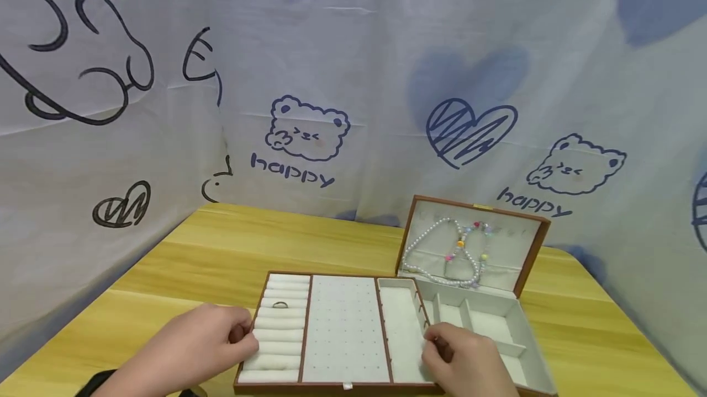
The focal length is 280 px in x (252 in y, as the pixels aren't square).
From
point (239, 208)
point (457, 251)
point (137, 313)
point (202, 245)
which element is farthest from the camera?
point (239, 208)

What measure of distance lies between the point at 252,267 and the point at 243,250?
0.215 feet

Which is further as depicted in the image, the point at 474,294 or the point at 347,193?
the point at 347,193

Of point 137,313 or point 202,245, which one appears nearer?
point 137,313

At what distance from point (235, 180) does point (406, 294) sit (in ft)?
1.768

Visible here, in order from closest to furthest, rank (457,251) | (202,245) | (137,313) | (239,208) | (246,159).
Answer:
1. (137,313)
2. (457,251)
3. (202,245)
4. (246,159)
5. (239,208)

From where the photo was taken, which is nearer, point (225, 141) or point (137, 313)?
point (137, 313)

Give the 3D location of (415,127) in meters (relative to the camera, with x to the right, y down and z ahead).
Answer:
(0.125, -0.166, 0.582)

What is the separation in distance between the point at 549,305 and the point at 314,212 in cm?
57.7

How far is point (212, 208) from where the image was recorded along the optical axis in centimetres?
72.7

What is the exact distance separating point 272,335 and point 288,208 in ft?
1.568

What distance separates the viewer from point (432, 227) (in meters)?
0.510

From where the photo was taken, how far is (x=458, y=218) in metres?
0.501

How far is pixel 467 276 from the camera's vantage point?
53.0 centimetres

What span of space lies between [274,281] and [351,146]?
377 mm

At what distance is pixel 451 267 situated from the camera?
1.760 ft

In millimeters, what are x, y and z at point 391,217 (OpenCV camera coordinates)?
(95, 55, 742)

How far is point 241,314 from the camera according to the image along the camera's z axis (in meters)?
0.290

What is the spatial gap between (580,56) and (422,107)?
28.5cm

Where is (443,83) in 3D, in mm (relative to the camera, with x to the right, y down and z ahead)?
(166, -243, 527)

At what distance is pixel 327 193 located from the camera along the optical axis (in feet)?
2.345

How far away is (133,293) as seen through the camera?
41.8cm

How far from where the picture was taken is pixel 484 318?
521 millimetres
